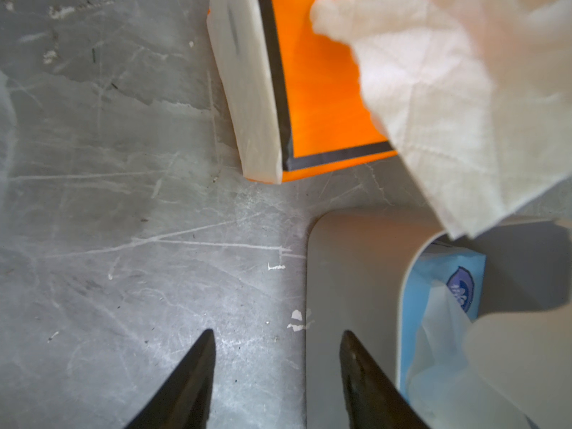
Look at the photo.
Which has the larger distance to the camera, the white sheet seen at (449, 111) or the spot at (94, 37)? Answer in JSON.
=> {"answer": "spot at (94, 37)"}
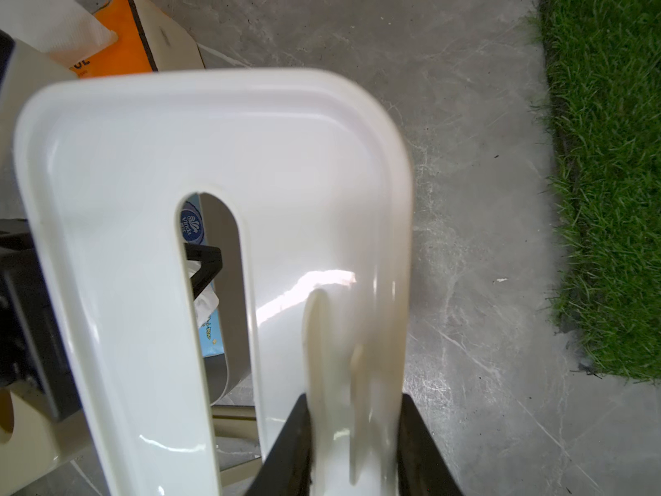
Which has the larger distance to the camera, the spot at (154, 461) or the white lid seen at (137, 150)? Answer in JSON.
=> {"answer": "spot at (154, 461)"}
